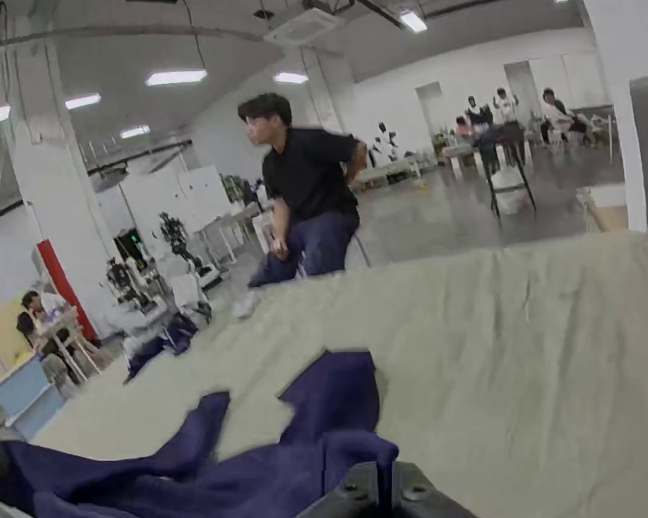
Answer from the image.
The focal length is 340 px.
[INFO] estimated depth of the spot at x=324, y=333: 29.6 inches.
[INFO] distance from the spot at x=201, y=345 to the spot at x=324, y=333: 18.7 inches.
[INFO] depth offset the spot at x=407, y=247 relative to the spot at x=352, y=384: 94.6 inches.
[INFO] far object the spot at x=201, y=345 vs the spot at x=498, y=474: The spot at x=201, y=345.
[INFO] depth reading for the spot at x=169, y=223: 170.7 inches.
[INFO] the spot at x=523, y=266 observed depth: 26.9 inches.
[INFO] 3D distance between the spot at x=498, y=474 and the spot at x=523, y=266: 21.0 inches.
